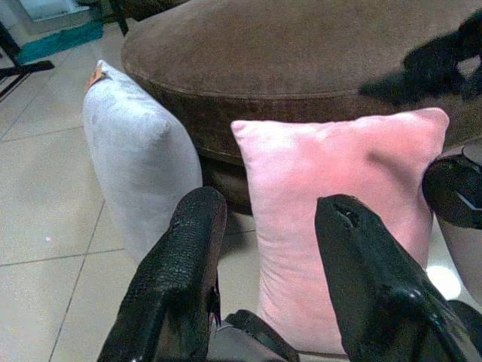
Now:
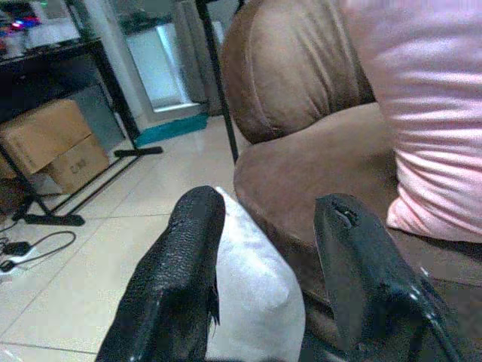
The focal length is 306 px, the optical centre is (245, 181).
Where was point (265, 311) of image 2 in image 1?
[151, 148]
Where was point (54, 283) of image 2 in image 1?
out of view
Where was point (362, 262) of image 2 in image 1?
on the gripper
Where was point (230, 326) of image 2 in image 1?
[126, 178]
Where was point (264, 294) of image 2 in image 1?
[147, 132]
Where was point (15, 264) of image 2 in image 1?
out of view
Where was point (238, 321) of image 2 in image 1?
[131, 169]
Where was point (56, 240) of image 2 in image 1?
out of view
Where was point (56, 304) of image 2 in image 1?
out of view
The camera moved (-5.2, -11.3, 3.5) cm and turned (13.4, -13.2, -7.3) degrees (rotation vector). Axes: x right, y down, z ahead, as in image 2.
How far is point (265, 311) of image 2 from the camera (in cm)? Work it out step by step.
In image 1: (151, 148)
Lens distortion: small
Without the rotation = (151, 148) rotated by (-13.4, 13.2, 7.3) degrees = (225, 213)
Shift in y = 213 - 311 = -98 px
Pixels from centre = 213 - 181 = 32 px
Depth = (focal length × move down - pixels from centre × move ahead) / shift = (306 × (-11.3) - 32 × 3.5) / (-98) = (-3457.8 - 112) / (-98) = -3569.8 / (-98) = 36.4 cm
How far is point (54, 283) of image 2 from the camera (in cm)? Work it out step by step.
In image 1: out of view, so can't triangulate
Depth ≈ 102.0 cm
